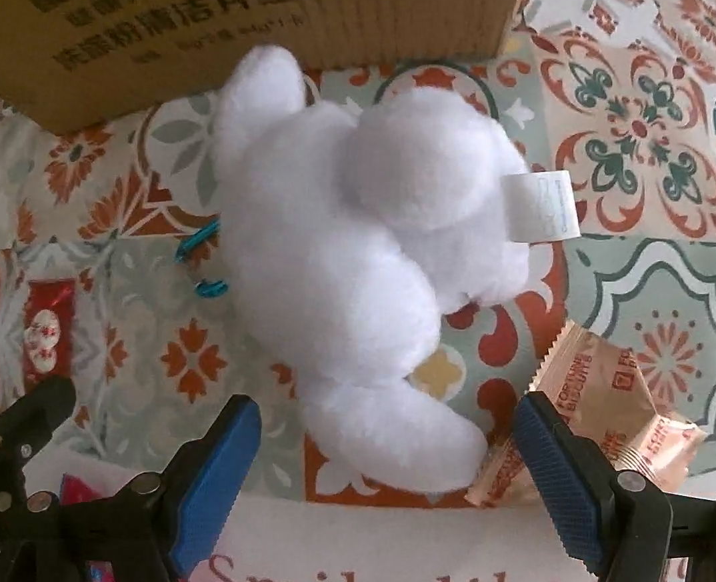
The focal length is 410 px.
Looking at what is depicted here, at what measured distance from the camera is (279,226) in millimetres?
97

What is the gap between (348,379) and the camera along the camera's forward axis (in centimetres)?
10.5

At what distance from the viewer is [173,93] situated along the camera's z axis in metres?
0.161

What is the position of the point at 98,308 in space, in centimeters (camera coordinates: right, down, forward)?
(-11.8, 0.8, 16.0)

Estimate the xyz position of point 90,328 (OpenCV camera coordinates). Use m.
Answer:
(-0.123, 0.017, 0.159)

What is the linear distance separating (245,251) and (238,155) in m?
0.035

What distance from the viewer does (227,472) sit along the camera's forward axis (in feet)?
0.297

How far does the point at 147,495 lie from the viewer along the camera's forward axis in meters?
0.069

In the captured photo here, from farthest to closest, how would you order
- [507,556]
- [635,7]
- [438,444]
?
[635,7] → [507,556] → [438,444]

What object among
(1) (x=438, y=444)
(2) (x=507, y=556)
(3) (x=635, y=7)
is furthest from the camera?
(3) (x=635, y=7)

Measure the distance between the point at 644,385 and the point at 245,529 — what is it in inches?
6.04

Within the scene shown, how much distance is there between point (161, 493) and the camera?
0.071 m

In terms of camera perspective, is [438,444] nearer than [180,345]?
Yes

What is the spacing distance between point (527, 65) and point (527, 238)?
10.7 cm

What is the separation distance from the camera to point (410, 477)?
0.101 metres

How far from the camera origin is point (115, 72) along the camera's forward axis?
135 millimetres

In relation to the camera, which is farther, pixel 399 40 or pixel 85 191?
pixel 85 191

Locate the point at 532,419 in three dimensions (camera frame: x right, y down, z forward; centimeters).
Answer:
(4.6, 3.4, 9.9)

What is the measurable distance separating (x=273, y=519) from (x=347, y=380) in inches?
3.08

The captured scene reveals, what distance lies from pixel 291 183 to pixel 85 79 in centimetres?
13.0

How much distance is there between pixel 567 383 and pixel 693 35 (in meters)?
0.220

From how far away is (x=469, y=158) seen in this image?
0.082 m

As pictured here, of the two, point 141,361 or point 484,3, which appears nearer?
point 484,3
